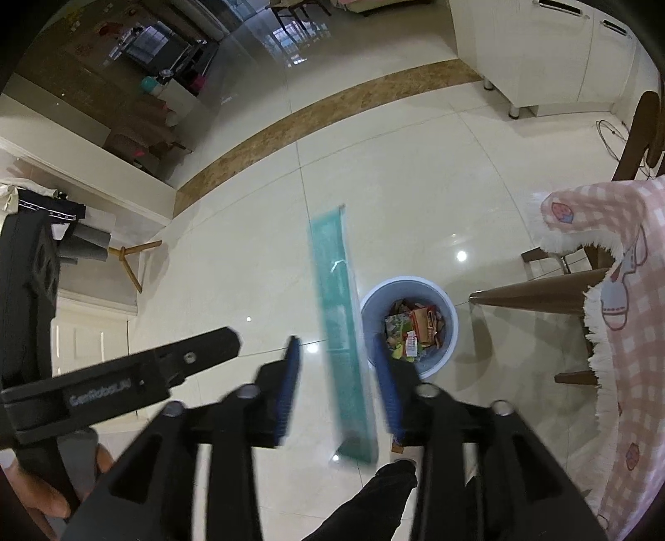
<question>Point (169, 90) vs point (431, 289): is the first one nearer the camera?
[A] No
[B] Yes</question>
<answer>A</answer>
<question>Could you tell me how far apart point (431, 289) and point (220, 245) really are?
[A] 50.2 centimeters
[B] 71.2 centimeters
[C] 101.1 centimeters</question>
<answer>C</answer>
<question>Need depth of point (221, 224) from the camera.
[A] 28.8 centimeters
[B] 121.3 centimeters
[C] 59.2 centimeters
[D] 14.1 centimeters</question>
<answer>B</answer>
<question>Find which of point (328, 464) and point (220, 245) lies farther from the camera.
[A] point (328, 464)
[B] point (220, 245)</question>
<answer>B</answer>
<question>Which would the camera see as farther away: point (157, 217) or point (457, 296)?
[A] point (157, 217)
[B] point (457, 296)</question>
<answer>A</answer>
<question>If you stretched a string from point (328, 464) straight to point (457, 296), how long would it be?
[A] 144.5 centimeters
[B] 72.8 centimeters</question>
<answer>B</answer>
